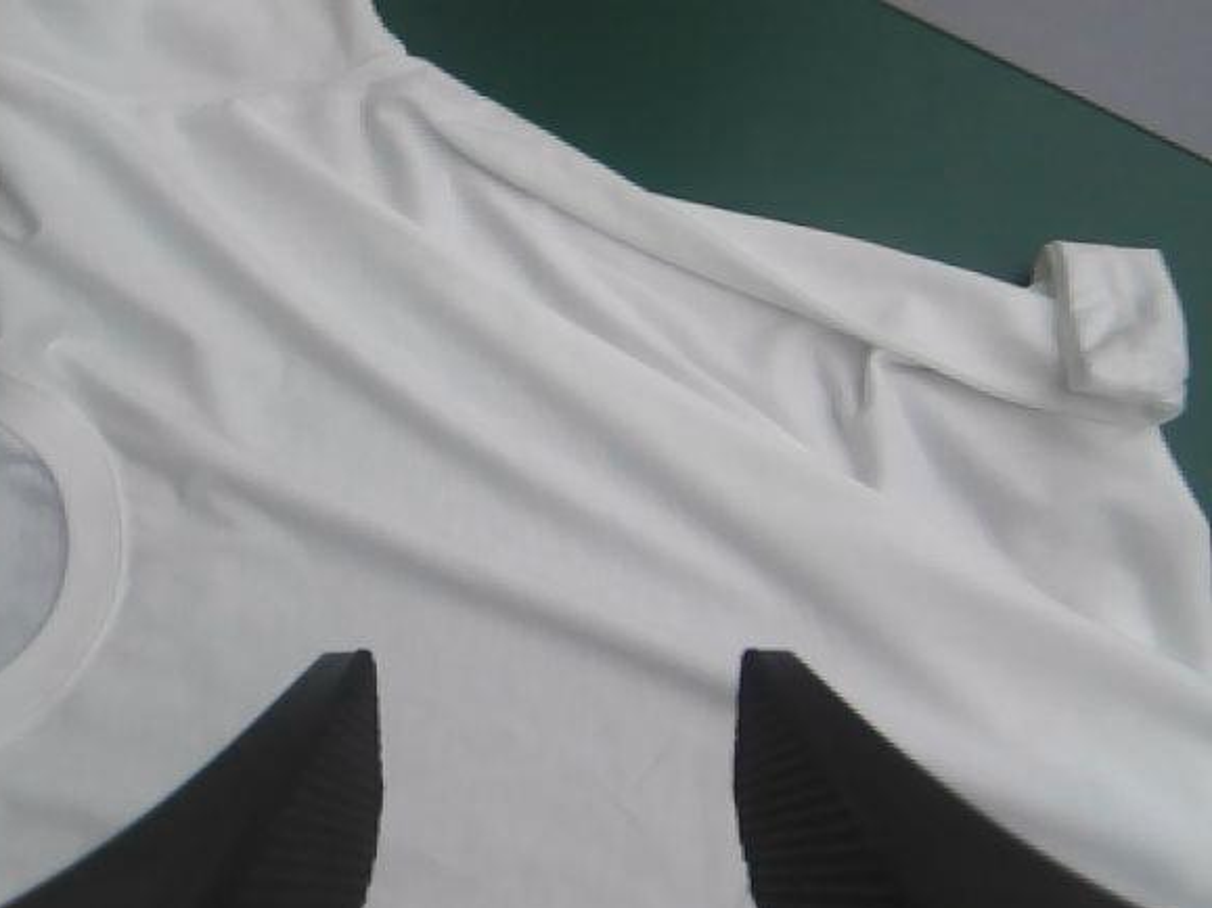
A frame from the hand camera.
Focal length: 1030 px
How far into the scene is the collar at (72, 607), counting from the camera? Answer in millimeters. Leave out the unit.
391
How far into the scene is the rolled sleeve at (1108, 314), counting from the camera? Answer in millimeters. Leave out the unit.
429
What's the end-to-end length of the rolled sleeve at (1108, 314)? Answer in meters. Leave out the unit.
0.073
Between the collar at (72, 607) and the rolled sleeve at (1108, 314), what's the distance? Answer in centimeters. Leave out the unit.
42.7
